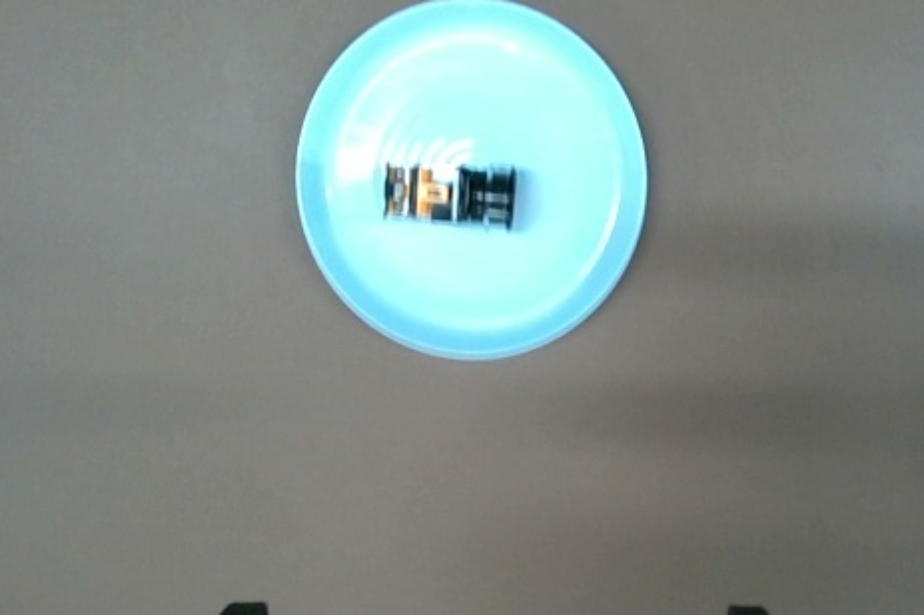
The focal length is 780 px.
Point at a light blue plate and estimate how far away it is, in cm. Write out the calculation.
Pixel: (458, 78)
Edge pixels: (298, 178), (645, 178)
Span in pixels = 645 - 298 = 347 px
Real span ≈ 18.3 cm
Distance = focal length * real span / span in pixels = 780 * 18.3 / 347 = 41.1 cm
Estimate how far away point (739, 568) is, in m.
0.467
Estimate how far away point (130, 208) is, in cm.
42.8
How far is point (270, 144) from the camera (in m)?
0.421
